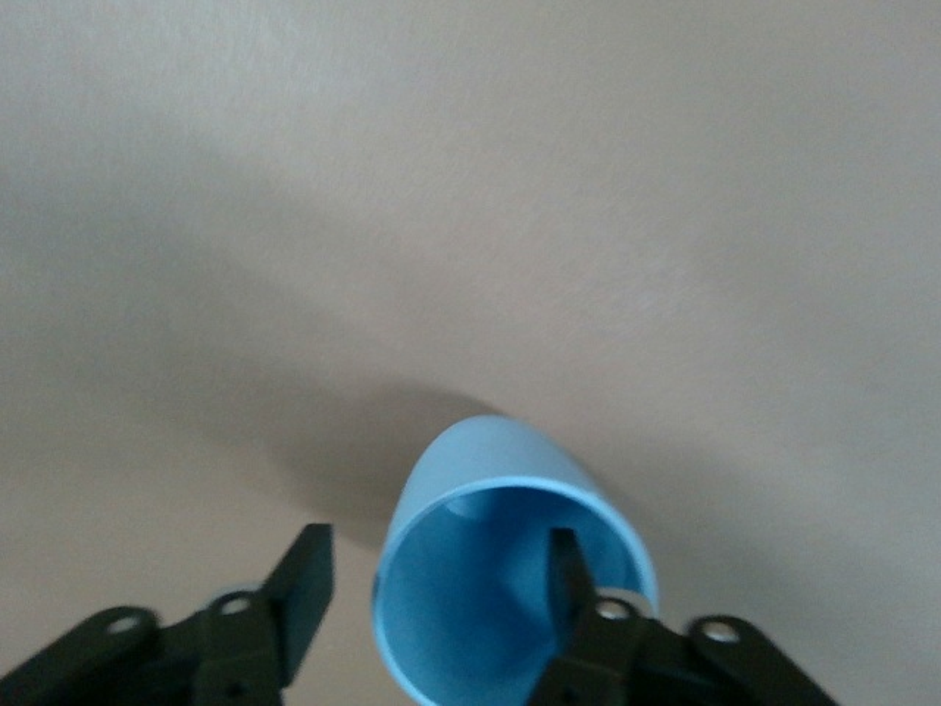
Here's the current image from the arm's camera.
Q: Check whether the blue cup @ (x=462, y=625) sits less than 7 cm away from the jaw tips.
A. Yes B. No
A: A
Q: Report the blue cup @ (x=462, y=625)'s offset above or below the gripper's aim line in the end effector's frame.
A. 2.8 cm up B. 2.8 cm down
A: B
